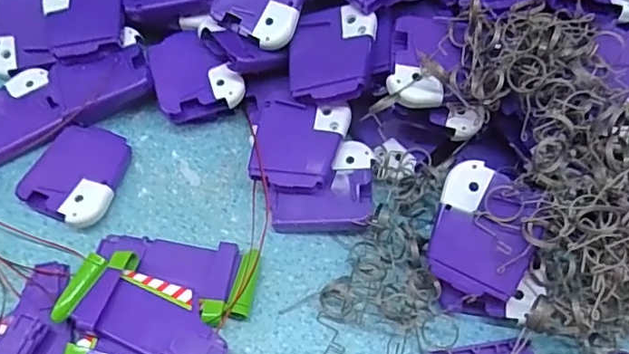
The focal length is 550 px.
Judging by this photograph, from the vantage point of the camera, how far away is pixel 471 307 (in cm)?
28.6

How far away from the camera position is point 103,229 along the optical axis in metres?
0.31

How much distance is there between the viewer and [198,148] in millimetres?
344

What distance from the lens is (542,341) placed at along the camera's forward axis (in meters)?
0.29

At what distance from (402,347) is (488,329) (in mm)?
48

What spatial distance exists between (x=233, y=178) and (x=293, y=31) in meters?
0.10

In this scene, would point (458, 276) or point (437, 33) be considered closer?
point (458, 276)

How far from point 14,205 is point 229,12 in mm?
172

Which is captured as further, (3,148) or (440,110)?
(3,148)

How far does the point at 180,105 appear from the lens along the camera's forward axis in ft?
1.09

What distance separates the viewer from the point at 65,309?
10.71 inches

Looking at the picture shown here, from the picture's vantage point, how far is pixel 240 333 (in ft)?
0.94

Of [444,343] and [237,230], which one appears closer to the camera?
[444,343]

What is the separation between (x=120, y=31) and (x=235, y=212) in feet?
0.45

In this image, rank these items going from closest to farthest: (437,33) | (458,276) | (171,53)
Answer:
(458,276) < (437,33) < (171,53)

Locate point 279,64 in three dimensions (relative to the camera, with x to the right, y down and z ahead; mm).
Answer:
(-21, -68, 334)

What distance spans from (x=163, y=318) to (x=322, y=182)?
111mm

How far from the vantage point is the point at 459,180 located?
28.5 cm

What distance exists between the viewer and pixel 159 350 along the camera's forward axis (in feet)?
0.87

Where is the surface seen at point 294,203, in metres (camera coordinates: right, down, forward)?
(-0.012, 0.015, 0.313)

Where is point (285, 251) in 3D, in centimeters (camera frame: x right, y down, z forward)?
(-1.6, 4.2, 31.1)

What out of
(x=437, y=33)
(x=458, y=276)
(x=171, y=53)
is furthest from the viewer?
(x=171, y=53)

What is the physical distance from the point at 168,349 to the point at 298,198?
107 millimetres
